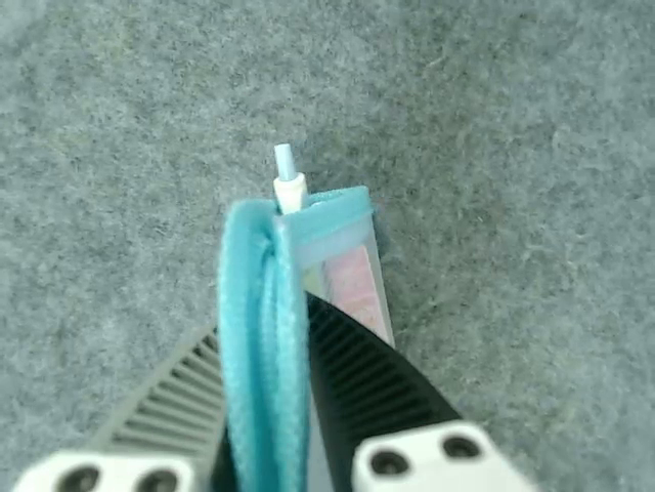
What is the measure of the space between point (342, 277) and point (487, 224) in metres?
0.06

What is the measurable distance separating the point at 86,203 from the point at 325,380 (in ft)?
0.36

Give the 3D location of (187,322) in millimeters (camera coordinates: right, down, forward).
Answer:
(-50, 26, 170)

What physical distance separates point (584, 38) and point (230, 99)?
0.13m

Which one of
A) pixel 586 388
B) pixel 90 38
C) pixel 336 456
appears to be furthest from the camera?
pixel 586 388

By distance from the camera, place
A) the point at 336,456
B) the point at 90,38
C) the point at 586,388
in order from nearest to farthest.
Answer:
the point at 336,456 → the point at 90,38 → the point at 586,388

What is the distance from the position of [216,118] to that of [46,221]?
0.222ft

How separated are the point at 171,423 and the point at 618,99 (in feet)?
0.63

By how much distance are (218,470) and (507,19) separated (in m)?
0.17

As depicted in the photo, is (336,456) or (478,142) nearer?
(336,456)

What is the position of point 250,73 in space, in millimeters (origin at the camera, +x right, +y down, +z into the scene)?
(-26, -62, 161)

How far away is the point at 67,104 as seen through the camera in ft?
0.51

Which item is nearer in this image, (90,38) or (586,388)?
(90,38)

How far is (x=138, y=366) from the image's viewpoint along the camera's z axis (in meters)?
0.17

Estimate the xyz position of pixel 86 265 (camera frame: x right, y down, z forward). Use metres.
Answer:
(-0.083, 0.005, 0.162)

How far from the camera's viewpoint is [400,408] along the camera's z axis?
0.09 meters

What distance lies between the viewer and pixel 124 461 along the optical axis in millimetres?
72

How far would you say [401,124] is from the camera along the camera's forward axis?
0.17 m

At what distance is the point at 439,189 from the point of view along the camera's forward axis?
177mm

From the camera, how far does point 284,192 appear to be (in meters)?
0.16

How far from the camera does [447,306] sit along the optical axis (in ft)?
0.61

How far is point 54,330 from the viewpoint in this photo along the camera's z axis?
165 mm

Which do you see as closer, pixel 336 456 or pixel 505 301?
pixel 336 456
